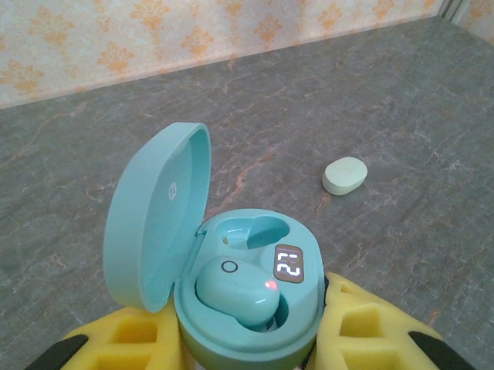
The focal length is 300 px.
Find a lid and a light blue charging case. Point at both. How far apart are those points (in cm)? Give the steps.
Lid: at (164, 196), depth ≈ 8.7 cm
Light blue charging case: at (158, 246), depth ≈ 8.3 cm
Gap across the image ≈ 1.4 cm
Depth gap = 8.7 - 8.3 = 0.4 cm
Total distance = √(gap across the image² + depth gap²) = √(1.4² + 0.4²) = 1.5 cm
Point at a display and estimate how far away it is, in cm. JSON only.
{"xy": [289, 256], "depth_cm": 8.9}
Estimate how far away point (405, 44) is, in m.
0.634
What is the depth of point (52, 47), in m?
0.450
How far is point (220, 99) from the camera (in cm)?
50.2
